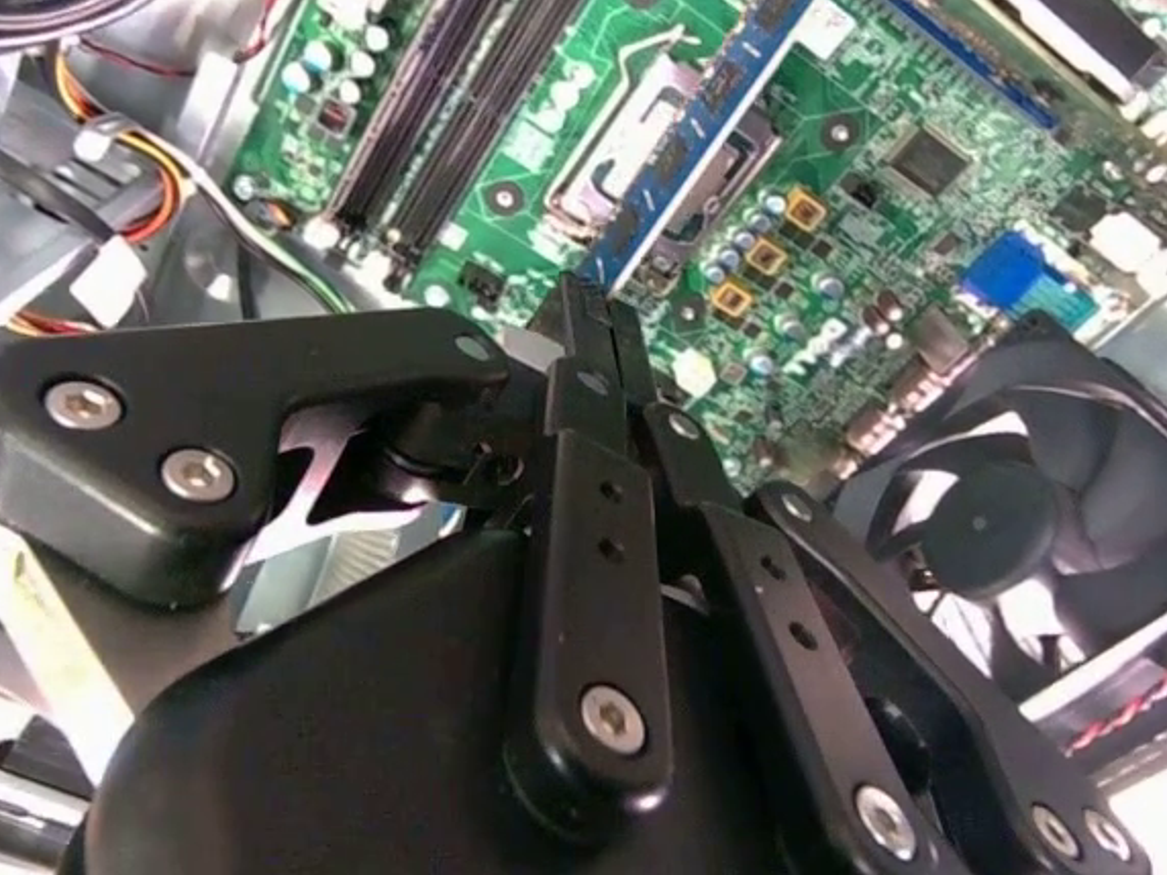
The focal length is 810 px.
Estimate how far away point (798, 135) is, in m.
0.250
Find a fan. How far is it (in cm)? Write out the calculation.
Position in the image: (1027, 494)
Endpoints: (950, 598), (1160, 402)
Apparent size = √((1160 − 950)² + (598 − 402)²) = 287 px
True size ≈ 6.6 cm
Distance = focal length × true size ÷ apparent size = 810 × 6.6 ÷ 287 = 18.6 cm
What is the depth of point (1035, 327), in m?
0.217
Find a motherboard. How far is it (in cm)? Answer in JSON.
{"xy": [841, 133], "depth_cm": 24.8}
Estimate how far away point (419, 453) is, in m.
0.112
